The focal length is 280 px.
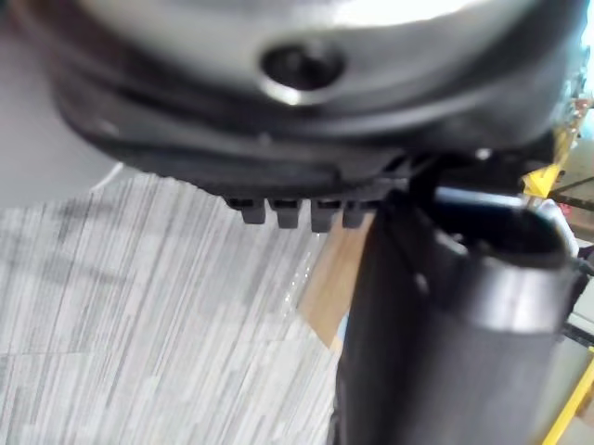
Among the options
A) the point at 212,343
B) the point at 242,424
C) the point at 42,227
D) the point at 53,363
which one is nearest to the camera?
the point at 42,227

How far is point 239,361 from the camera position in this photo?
1172 mm

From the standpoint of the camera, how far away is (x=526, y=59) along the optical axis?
0.039 m

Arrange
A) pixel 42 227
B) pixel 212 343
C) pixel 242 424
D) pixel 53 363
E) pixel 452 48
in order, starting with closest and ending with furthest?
1. pixel 452 48
2. pixel 42 227
3. pixel 53 363
4. pixel 212 343
5. pixel 242 424

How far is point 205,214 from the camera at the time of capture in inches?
31.36

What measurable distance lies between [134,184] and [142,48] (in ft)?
2.449

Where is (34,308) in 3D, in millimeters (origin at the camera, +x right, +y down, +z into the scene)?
(-665, 167, 662)

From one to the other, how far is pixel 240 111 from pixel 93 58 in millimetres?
24

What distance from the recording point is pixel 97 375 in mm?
839

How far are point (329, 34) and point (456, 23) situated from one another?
17 mm

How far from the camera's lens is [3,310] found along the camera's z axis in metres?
0.626

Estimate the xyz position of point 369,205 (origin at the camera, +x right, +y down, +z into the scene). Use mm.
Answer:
(20, -11, 90)

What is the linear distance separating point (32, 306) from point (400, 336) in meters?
0.927

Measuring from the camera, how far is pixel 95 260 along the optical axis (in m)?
0.691

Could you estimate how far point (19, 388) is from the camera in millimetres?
724

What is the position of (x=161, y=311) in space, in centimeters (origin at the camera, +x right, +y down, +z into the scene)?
(-45.9, 22.6, 86.2)

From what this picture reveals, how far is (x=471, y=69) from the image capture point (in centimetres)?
4.1

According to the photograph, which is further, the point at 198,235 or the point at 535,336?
the point at 198,235

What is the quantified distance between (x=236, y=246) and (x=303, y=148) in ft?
2.908

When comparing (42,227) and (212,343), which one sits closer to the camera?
(42,227)

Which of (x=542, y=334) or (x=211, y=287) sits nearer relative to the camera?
(x=542, y=334)

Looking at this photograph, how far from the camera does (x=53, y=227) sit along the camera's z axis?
2.014 ft

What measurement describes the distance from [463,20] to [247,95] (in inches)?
1.27
